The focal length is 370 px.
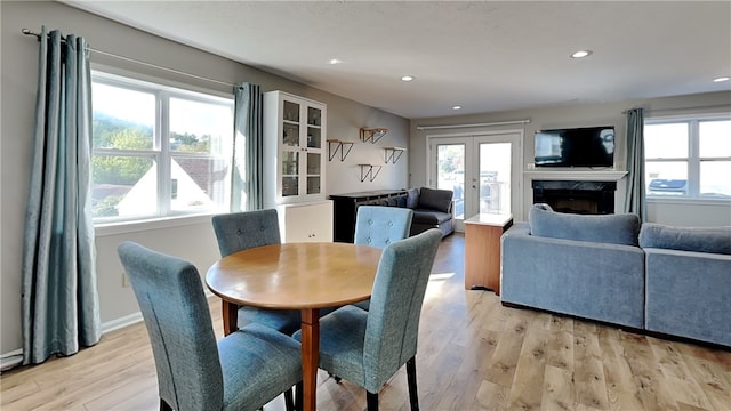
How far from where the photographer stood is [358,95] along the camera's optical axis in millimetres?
5176

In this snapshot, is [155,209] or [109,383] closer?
[109,383]

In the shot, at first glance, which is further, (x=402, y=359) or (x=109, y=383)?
(x=109, y=383)

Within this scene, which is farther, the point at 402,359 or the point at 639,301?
the point at 639,301

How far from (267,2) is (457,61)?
6.40 feet

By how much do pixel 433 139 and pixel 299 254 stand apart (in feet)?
18.5

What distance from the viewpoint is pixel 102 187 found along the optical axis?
2.76 metres

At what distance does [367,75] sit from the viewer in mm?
4121

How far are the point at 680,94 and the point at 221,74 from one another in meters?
6.06

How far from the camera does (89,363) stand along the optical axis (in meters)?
2.27

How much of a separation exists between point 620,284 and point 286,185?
3.07m

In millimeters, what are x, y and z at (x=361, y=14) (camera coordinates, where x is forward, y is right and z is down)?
(2492, -27, -1298)

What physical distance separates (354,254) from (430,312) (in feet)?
4.27

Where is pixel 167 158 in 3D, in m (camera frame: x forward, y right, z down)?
(3.15, -1.70, -0.41)

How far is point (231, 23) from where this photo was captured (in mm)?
2652

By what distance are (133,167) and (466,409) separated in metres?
2.93

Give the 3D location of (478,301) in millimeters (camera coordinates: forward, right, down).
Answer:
(3357, 1029, 882)

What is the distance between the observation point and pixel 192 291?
1122mm

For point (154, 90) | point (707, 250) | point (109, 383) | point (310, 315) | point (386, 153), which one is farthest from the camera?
point (386, 153)

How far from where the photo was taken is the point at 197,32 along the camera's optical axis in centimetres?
283

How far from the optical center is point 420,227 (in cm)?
596

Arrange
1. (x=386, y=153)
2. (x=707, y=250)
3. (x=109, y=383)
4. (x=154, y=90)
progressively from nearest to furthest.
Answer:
(x=109, y=383) → (x=707, y=250) → (x=154, y=90) → (x=386, y=153)

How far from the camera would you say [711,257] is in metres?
2.44
